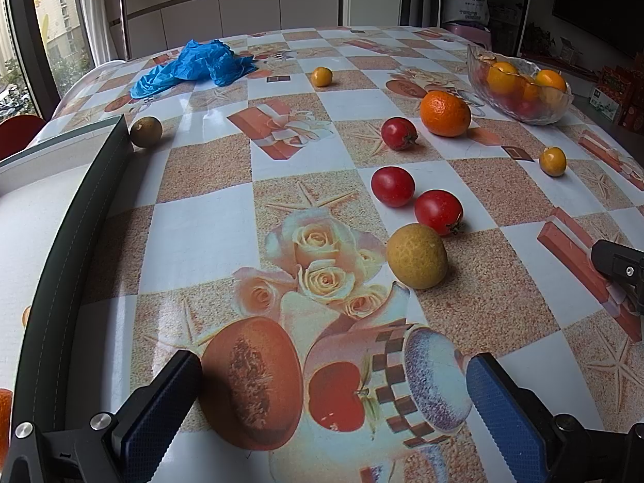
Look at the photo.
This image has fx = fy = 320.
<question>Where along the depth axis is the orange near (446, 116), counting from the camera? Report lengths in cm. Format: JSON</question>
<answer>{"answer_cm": 19.8}</answer>
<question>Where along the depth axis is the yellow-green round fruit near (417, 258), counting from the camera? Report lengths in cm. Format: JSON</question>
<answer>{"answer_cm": 12.2}</answer>
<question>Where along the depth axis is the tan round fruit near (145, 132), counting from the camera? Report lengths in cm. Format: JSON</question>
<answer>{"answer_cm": 19.9}</answer>
